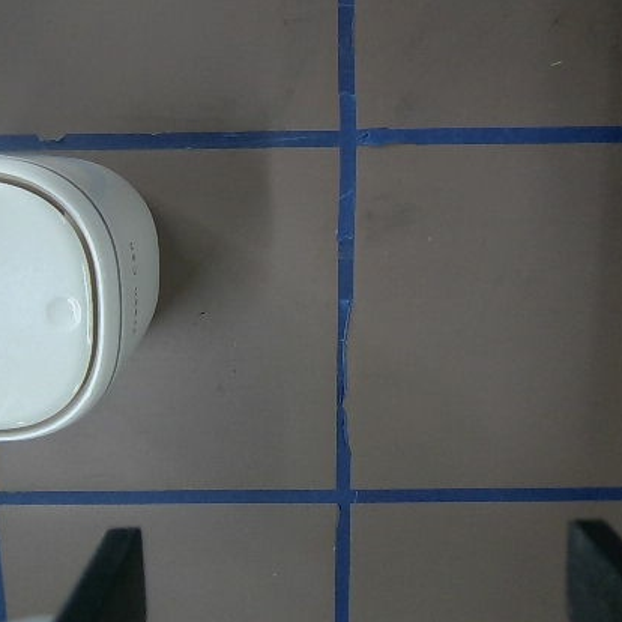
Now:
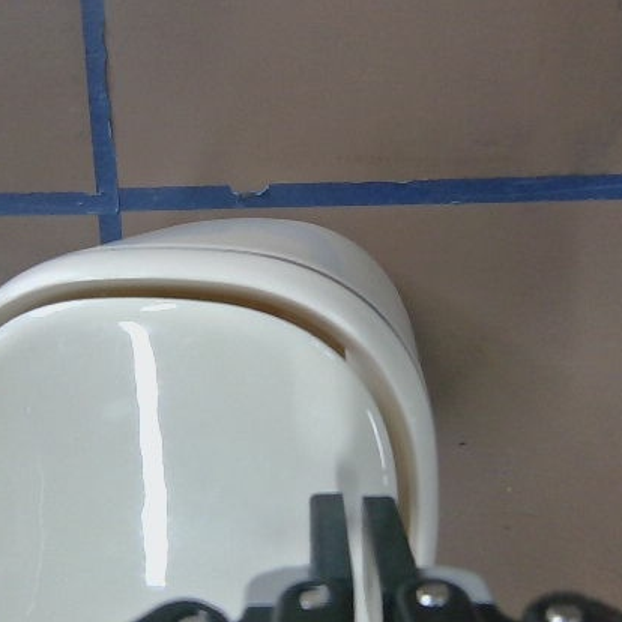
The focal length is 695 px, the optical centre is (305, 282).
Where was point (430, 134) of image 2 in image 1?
[170, 102]
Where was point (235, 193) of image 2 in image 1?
[40, 139]
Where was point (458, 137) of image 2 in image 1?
[189, 105]
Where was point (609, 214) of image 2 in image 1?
[286, 157]
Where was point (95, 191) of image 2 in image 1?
out of view
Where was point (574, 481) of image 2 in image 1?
[276, 336]
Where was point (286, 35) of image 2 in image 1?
[72, 33]
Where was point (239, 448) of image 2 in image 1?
[2, 260]
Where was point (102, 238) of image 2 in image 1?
out of view
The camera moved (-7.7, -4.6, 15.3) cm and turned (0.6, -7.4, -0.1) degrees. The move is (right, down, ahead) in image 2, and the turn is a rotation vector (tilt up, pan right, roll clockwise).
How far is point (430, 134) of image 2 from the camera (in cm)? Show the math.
Same point in image 1: (170, 102)
Lens distortion: small
Corrected for the turn = (170, 102) rotated by (-0.6, 7.4, 0.1) degrees = (262, 112)
Parallax in x = 262 - 430 = -168 px
Pixels from centre = 262 - 305 = -43 px
Depth = (focal length × move right - pixels from centre × move ahead) / parallax = (695 × (-7.7) - (-43) × 15.3) / (-168) = (-5351.5 - (-657.9)) / (-168) = -4693.6 / (-168) = 27.9 cm
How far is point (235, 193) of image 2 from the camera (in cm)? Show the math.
Same point in image 1: (40, 139)
Lens distortion: small
Corrected for the turn = (40, 139) rotated by (-0.6, 7.4, 0.1) degrees = (139, 152)
Parallax in x = 139 - 235 = -96 px
Pixels from centre = 139 - 305 = -166 px
Depth = (focal length × move right - pixels from centre × move ahead) / parallax = (695 × (-7.7) - (-166) × 15.3) / (-96) = (-5351.5 - (-2539.8)) / (-96) = -2811.7 / (-96) = 29.3 cm
